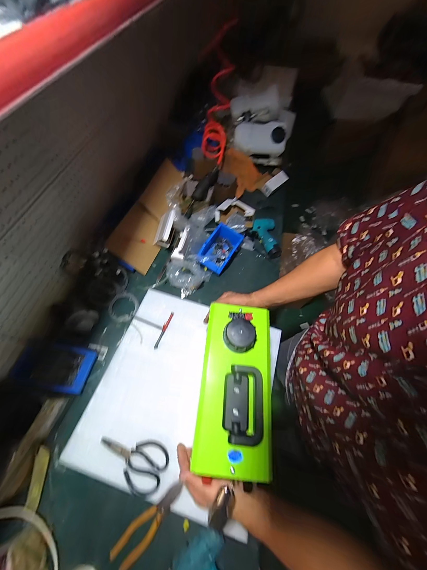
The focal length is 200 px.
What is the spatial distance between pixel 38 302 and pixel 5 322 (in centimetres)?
8.9

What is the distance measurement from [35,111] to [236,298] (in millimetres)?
617

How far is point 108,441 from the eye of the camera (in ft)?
1.822

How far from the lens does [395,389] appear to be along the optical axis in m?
0.195

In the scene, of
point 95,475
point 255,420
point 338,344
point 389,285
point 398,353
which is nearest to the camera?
point 398,353

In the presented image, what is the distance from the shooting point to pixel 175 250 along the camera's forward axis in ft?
2.590

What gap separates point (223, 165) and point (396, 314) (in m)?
1.072

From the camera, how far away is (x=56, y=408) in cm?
56.6

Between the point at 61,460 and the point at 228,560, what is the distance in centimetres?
46.5

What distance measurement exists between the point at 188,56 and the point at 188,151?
34.0cm

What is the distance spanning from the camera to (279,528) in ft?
1.026

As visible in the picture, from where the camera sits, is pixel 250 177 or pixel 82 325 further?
pixel 250 177

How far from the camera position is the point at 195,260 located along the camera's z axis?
75.7 cm

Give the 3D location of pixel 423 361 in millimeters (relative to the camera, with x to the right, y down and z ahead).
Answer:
(173, 63, 168)

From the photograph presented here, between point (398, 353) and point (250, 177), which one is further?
point (250, 177)

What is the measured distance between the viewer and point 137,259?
0.791 metres

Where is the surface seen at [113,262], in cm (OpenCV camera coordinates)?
(-36.6, -8.3, 74.5)

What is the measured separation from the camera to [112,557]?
0.461m

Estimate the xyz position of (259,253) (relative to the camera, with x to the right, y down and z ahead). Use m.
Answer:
(0.196, -0.135, 0.874)

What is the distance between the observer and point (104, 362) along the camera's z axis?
0.660m

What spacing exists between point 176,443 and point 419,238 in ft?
2.231

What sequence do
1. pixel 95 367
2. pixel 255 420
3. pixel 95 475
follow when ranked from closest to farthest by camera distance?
pixel 255 420 → pixel 95 475 → pixel 95 367

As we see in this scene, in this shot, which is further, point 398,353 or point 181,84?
point 181,84
